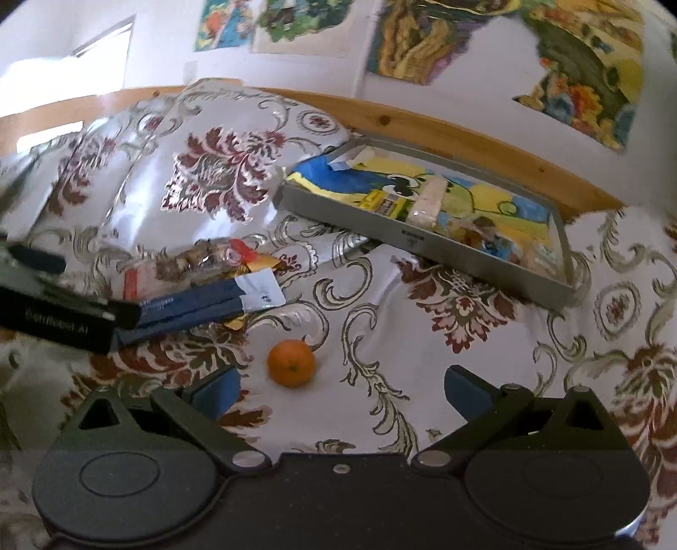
- Which of the two, the orange round snack or the patterned cloth at (172, 172), is further from the camera?
- The patterned cloth.
- Please work out how wide the orange round snack is.
- 3.7 centimeters.
